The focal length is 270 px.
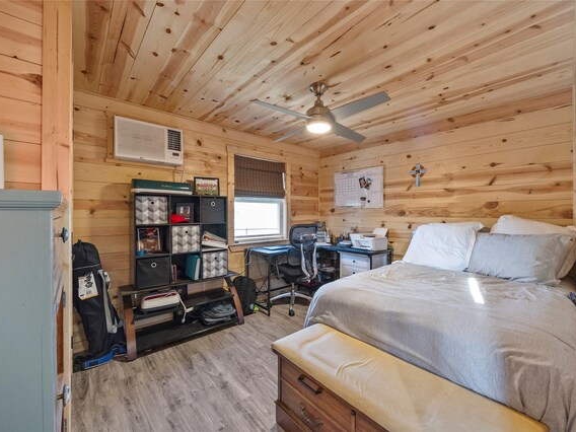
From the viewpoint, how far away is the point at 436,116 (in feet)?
9.60

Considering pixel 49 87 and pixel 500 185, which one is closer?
pixel 49 87

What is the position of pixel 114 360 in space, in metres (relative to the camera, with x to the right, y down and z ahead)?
(-1.47, 1.23, 2.36)

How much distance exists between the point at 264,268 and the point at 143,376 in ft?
6.43

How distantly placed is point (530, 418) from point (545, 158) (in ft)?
8.04

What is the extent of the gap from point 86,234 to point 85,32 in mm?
1693

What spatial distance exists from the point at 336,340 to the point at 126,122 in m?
2.76

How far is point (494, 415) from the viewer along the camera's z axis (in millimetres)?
985

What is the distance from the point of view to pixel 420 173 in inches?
128

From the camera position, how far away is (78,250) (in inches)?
91.3

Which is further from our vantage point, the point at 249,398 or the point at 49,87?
the point at 249,398

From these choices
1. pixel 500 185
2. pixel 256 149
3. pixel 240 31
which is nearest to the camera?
pixel 240 31

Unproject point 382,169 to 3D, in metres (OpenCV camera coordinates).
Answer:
(1.34, -0.65, 3.66)

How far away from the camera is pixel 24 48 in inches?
44.0

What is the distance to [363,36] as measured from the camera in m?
1.67

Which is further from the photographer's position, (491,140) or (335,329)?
(491,140)

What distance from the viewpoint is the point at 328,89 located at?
2.38 m

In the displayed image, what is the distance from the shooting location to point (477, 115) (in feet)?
9.11

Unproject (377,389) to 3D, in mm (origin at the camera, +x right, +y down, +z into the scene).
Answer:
(410, 787, 1184)

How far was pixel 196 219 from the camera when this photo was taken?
119 inches

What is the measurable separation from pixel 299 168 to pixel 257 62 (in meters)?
2.38

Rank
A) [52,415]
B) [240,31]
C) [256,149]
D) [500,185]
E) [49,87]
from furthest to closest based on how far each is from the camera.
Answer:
[256,149] > [500,185] > [240,31] > [49,87] > [52,415]

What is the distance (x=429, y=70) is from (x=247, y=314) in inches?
121
